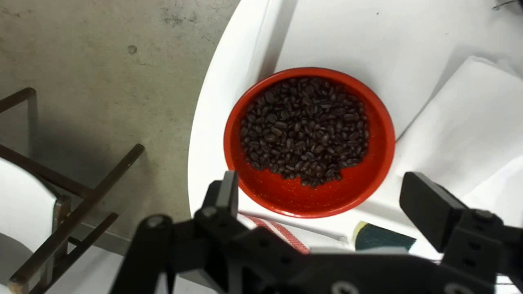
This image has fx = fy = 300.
Q: need width of the red bowl
Roughly is fine.
A: 164 mm
Q: Tell me the distance from the viewpoint to the red bowl. Roughly is fine.
A: 335 mm
Q: From the red bowl seen at [304, 199], how far is the dark green sponge seen at [384, 237]? Roughly is fine.
A: 121 mm
